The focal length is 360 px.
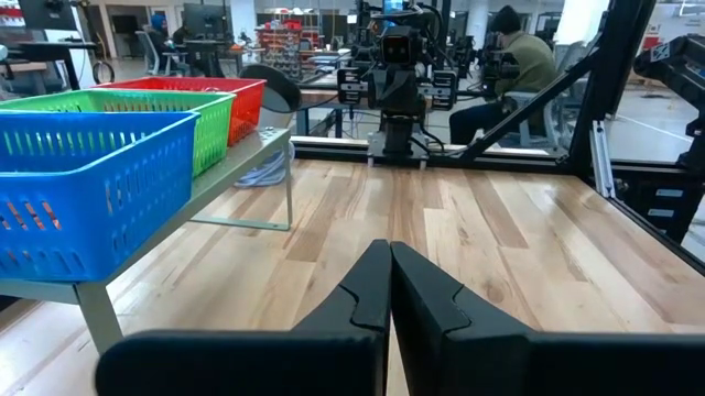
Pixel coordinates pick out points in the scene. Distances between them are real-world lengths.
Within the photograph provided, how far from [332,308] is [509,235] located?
17.47 inches

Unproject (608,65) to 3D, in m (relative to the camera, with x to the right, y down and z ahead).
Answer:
(0.472, -0.253, 0.656)

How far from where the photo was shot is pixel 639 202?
2.340 feet

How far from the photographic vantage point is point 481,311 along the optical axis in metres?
0.064

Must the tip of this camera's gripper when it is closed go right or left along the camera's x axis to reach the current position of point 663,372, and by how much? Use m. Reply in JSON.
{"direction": "right", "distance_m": 0.021}

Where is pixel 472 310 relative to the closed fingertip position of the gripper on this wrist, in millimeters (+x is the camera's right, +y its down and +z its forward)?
(11, 1, -45)

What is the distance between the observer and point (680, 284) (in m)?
0.370

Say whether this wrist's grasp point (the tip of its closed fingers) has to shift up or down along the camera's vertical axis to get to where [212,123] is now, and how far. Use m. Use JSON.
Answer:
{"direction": "up", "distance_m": 0.090}

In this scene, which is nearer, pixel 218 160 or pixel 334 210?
pixel 218 160

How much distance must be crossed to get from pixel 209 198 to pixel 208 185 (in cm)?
1.2

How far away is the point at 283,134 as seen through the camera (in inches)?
18.96

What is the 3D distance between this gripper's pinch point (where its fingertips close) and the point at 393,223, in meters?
0.381

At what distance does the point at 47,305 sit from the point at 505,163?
2.405 feet

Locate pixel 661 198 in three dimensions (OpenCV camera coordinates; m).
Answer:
(0.615, -0.005, 0.707)

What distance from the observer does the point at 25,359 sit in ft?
0.915

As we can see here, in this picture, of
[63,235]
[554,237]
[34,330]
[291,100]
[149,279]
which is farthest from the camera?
[291,100]

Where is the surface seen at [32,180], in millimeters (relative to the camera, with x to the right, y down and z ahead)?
(-135, -8, 147)

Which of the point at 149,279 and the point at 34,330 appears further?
the point at 149,279

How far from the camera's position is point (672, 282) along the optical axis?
1.221 ft

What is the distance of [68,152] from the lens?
26.9cm

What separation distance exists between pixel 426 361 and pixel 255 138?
1.417ft

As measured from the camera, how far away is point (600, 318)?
0.324 m

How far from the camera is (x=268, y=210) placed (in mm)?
523

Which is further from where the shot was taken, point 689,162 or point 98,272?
point 689,162

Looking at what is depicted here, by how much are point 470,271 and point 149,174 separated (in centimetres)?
32.2

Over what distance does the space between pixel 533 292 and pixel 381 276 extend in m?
0.336

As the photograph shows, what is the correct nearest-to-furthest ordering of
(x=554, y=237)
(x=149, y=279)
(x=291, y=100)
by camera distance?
(x=149, y=279)
(x=554, y=237)
(x=291, y=100)
